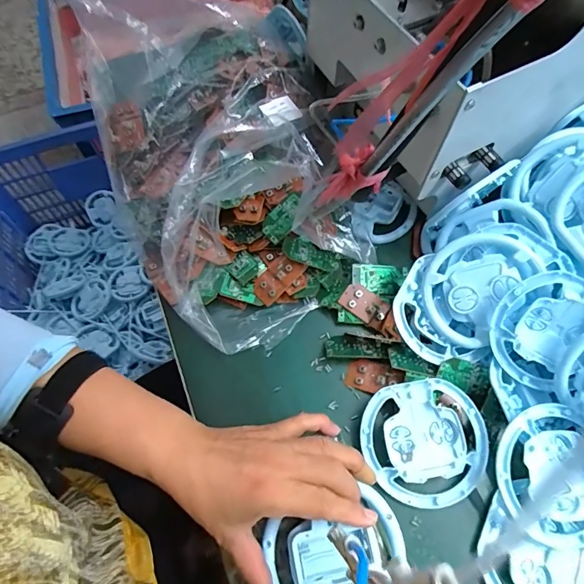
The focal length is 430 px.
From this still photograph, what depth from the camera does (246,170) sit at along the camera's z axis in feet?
1.323

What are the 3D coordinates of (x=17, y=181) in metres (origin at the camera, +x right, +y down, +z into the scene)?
(-0.673, -0.270, 1.024)

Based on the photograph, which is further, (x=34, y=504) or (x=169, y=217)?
(x=169, y=217)

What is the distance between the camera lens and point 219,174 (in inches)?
16.26

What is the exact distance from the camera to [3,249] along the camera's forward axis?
1047 millimetres

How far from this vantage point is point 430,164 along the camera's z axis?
0.369 meters

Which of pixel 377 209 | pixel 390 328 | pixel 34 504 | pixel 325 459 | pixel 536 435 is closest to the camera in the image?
pixel 34 504

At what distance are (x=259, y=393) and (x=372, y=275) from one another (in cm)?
16.2

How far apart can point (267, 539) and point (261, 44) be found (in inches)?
18.54

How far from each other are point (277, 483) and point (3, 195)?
1082 mm

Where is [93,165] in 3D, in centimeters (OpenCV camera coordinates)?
(-50.9, -32.4, 107.2)

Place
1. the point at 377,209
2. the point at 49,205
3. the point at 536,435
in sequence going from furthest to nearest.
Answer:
the point at 49,205 → the point at 377,209 → the point at 536,435

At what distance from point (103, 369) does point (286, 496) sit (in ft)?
0.567

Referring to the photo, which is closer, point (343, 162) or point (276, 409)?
point (343, 162)

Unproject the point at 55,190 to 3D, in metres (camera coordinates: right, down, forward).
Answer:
(-0.619, -0.266, 1.094)

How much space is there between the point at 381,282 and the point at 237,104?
23.8 centimetres

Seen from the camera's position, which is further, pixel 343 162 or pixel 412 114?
pixel 343 162

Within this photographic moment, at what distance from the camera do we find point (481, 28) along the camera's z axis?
16.2 centimetres

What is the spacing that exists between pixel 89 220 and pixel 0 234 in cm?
22.2

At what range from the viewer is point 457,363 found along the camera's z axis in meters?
0.396

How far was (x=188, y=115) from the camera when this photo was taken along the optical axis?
45.6 cm

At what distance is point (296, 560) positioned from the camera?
1.030ft

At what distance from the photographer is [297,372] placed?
41.5 cm
